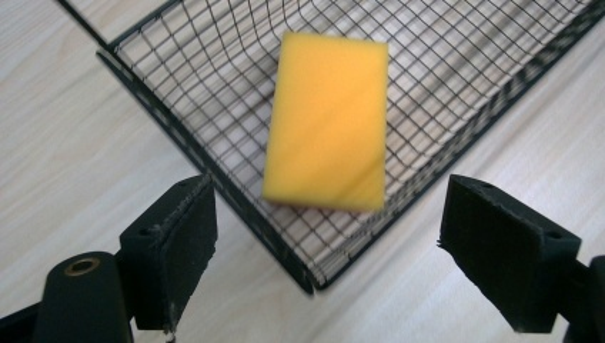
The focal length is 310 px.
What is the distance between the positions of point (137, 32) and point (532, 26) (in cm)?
27.3

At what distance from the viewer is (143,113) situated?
21.8cm

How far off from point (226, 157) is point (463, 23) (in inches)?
8.05

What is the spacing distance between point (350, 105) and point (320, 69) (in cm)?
2.9

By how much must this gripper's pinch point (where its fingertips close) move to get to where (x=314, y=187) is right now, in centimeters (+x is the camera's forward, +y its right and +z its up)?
(5.9, -0.3, -0.2)

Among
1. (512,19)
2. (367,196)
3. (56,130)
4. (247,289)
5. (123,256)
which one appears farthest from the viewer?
(512,19)

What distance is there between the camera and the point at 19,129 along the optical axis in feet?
0.705

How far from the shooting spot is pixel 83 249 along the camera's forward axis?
7.80 inches

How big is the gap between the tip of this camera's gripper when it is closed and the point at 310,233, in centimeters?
9.3

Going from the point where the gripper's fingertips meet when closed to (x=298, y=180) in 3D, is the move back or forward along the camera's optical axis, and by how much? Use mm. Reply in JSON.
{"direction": "forward", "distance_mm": 59}

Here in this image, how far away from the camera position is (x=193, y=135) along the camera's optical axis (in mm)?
214

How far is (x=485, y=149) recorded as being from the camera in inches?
8.46

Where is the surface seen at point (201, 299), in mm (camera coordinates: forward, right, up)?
(193, -63, -80)

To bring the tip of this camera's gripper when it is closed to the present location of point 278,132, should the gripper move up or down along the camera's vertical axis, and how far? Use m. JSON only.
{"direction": "up", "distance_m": 0.030}

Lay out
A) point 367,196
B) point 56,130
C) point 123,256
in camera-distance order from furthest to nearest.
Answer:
point 56,130 → point 367,196 → point 123,256

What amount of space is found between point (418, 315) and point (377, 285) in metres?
0.031

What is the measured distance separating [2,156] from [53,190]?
0.148 feet

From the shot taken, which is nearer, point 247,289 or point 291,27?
point 247,289

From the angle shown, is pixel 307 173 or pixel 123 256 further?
pixel 307 173

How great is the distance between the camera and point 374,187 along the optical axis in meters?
0.174

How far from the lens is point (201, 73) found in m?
0.223

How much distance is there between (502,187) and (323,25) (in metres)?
0.173

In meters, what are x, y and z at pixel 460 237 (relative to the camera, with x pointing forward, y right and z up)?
(0.089, 0.046, -0.019)

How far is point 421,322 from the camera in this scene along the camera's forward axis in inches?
7.55

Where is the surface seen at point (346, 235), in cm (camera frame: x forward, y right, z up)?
(20.1, 2.8, -4.1)

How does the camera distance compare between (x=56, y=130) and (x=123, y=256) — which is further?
(x=56, y=130)

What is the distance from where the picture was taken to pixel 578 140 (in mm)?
217
